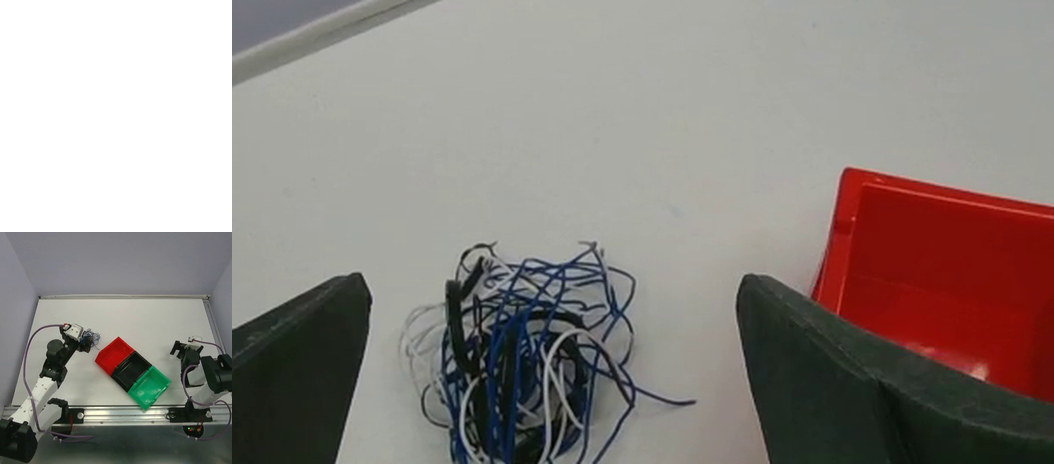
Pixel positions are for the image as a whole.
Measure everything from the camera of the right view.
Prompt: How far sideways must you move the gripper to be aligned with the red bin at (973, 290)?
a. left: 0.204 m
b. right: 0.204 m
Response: b.

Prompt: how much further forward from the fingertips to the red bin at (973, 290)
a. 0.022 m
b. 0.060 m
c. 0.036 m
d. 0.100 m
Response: d.

